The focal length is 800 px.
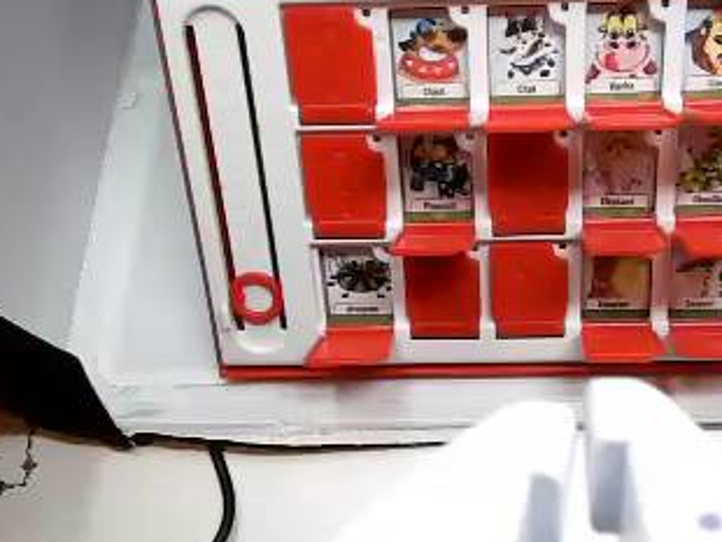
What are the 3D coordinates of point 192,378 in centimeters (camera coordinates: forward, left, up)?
(32.9, 6.5, -4.3)

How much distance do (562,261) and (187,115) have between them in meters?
0.136

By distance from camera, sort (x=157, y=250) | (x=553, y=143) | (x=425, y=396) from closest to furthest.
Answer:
(x=553, y=143) → (x=425, y=396) → (x=157, y=250)

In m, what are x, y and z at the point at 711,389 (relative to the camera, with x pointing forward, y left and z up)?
(0.286, -0.131, -0.045)

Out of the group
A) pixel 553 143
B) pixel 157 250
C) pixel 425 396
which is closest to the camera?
pixel 553 143

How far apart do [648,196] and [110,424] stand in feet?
0.719

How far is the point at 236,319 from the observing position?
31.2cm

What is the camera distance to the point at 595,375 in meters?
0.293

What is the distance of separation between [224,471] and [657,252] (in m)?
0.183

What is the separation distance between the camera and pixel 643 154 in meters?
0.269

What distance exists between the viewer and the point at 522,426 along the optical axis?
0.289 feet

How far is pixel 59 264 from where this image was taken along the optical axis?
33.9 cm

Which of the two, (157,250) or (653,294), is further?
(157,250)

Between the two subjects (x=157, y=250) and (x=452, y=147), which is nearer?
(x=452, y=147)

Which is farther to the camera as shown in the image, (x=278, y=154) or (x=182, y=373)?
(x=182, y=373)

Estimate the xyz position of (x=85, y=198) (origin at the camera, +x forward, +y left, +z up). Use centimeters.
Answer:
(36.3, 11.3, 2.9)

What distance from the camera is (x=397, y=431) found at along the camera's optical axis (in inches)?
12.14

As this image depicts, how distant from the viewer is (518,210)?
0.908 feet

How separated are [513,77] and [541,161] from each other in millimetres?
29

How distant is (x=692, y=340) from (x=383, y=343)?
0.112 m

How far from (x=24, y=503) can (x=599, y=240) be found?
0.238 metres

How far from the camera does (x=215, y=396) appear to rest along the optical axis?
0.323 meters

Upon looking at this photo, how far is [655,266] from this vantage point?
27.6cm
